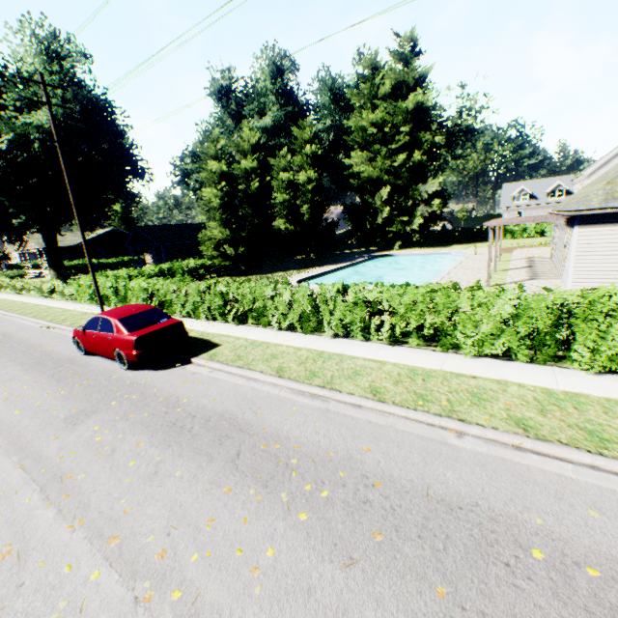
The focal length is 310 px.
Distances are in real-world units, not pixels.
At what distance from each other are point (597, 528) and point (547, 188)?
68.9m

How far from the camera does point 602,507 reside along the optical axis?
3.86 meters

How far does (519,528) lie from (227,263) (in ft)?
87.5

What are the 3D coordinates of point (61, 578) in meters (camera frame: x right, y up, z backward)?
(-2.87, -3.13, -3.58)

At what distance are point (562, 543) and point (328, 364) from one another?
18.0ft

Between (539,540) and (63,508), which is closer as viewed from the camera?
(539,540)

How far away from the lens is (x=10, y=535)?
13.8 ft

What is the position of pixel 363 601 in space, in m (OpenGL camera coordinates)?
(0.55, -2.94, -3.11)

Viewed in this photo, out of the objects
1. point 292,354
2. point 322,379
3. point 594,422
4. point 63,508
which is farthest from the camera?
point 292,354

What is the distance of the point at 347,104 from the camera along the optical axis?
5741cm

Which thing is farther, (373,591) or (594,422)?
(594,422)

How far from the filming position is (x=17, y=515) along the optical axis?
4516 mm

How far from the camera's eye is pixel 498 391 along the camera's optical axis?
6352 mm

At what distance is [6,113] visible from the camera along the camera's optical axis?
28.3m

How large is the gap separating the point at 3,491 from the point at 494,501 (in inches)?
293

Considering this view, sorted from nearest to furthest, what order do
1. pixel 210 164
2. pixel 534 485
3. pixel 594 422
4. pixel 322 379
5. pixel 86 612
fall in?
pixel 86 612 → pixel 534 485 → pixel 594 422 → pixel 322 379 → pixel 210 164

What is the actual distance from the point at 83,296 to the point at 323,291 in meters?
19.2

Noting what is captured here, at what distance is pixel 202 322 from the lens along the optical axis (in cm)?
1378

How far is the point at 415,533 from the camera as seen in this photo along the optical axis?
12.3 feet

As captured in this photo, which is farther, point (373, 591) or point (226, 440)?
point (226, 440)

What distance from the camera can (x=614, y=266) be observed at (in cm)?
1293

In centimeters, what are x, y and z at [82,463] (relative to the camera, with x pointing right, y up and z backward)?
(-401, -274, -547)

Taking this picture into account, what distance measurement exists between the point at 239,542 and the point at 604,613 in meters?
3.71
